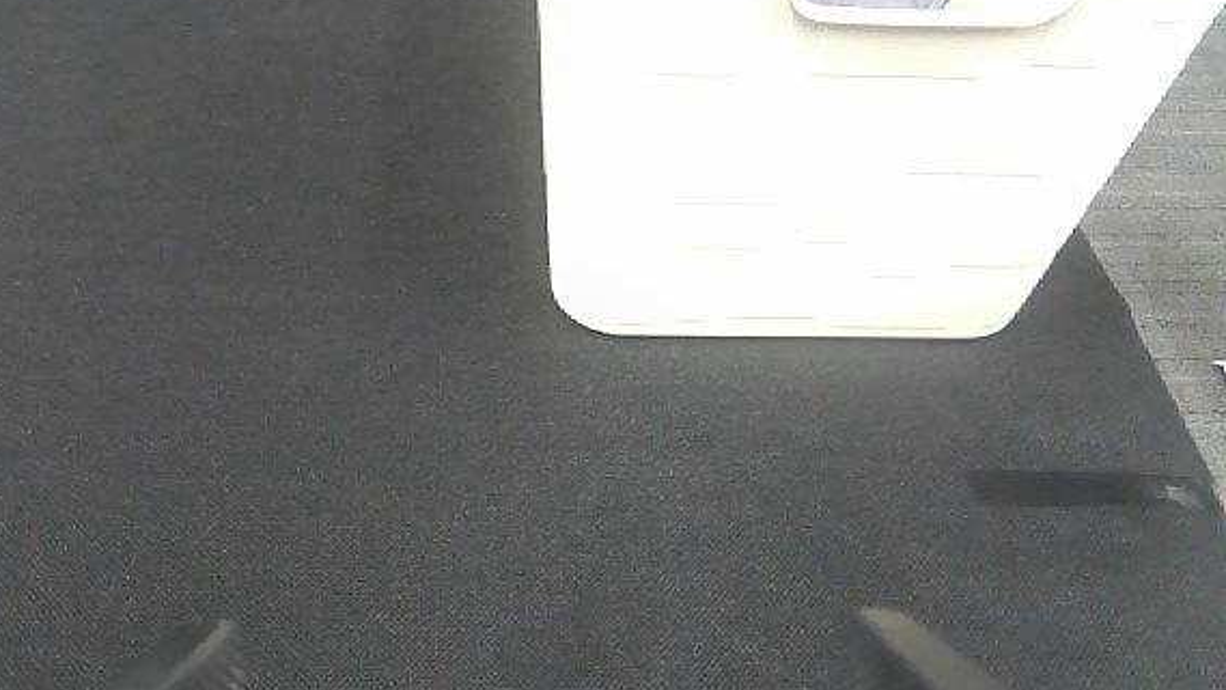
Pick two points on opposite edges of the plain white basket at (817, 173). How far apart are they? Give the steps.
True span ~ 21.2 cm
Edge pixels: (544, 136), (1134, 136)
Span in the image = 1134 - 544 = 590 px
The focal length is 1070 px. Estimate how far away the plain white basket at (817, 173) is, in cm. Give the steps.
Distance from the camera = focal length * true span / span in the image = 1070 * 21.2 / 590 = 38.4 cm
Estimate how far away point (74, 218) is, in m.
0.52
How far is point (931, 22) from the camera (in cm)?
34.2
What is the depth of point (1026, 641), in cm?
39.6
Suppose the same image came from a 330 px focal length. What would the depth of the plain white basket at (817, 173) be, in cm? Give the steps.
Distance from the camera = focal length * true span / span in the image = 330 * 21.2 / 590 = 11.9 cm
